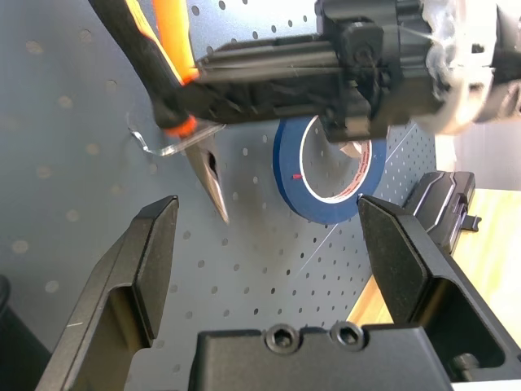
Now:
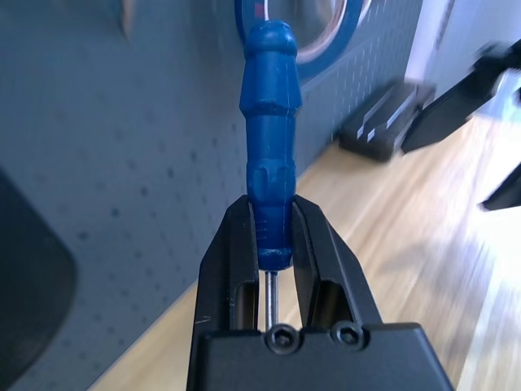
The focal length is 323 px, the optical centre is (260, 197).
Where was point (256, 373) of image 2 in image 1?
on the gripper
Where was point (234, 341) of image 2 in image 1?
on the gripper
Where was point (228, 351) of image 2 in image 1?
on the gripper
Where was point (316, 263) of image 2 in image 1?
on the gripper
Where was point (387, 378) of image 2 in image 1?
on the gripper
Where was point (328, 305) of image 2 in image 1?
on the gripper
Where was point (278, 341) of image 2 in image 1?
on the gripper
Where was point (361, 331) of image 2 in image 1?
on the gripper
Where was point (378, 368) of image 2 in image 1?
on the gripper
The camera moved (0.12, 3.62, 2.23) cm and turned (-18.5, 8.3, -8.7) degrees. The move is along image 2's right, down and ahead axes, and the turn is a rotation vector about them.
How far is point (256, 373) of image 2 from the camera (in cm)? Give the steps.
Match in image 1: it moves with the camera, so can't triangulate
Estimated depth ~ 5.5 cm
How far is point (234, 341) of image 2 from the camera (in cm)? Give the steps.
Match in image 1: it moves with the camera, so can't triangulate
Estimated depth ~ 6.0 cm
